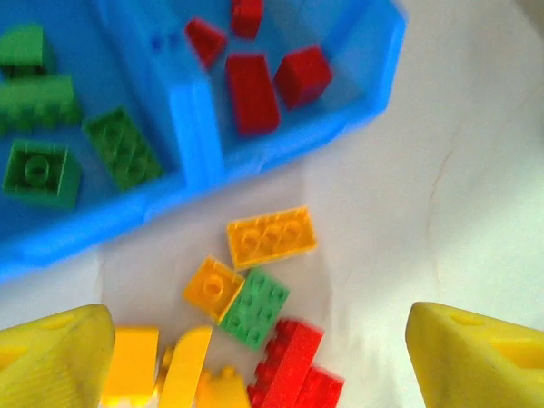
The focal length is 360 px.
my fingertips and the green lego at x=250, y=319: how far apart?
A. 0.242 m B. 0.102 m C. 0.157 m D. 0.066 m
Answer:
C.
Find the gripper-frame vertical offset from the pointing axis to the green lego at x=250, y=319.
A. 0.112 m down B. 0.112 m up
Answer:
A.
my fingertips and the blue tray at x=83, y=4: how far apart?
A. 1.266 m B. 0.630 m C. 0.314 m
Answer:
C.
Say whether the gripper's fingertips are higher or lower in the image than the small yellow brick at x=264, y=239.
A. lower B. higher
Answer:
A.
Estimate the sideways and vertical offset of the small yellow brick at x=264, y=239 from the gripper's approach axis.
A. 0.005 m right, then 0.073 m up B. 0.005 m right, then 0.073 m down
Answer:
B.
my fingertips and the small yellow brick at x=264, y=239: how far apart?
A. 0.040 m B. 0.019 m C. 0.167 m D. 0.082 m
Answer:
C.
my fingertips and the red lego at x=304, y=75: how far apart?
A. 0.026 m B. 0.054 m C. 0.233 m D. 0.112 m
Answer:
C.
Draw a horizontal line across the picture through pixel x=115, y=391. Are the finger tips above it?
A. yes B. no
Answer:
A.
